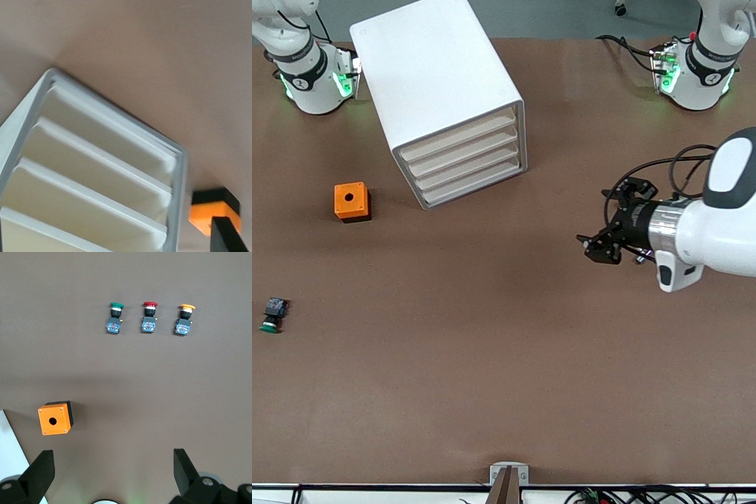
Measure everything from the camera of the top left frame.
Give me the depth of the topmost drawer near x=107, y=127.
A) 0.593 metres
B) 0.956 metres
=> A
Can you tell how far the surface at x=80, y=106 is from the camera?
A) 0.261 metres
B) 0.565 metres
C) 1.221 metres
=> B
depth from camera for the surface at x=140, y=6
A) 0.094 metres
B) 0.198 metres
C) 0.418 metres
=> C
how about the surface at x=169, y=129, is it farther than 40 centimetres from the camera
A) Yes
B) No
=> A
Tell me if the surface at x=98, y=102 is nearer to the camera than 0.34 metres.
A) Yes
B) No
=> B
